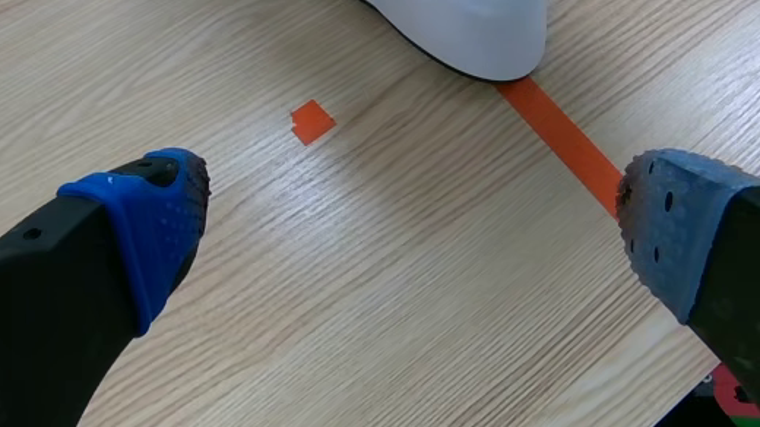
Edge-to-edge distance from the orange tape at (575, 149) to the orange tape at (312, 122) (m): 0.088 meters
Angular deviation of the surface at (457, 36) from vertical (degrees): 18°
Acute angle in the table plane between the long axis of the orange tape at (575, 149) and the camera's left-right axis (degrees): 54°
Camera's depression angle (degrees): 72°
